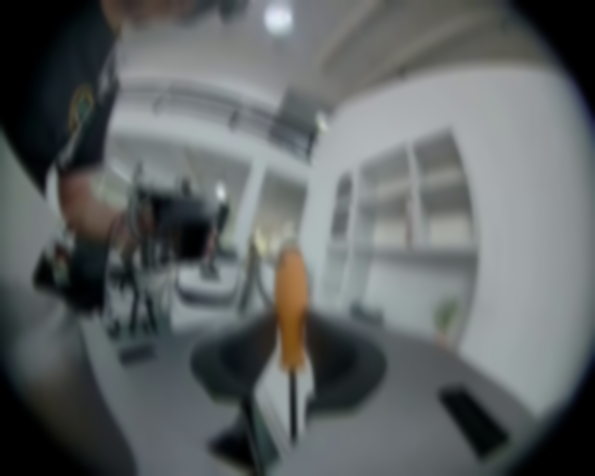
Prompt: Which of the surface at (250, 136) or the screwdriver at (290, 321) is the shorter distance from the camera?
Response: screwdriver at (290, 321)

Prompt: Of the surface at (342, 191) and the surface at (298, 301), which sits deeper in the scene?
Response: surface at (342, 191)

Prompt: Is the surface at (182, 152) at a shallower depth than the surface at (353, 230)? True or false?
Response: false

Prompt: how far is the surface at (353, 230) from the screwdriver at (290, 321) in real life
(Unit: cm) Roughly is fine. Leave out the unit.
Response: 94

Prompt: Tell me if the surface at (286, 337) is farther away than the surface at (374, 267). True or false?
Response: false

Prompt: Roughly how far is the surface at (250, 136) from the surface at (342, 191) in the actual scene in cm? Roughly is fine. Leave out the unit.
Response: 180

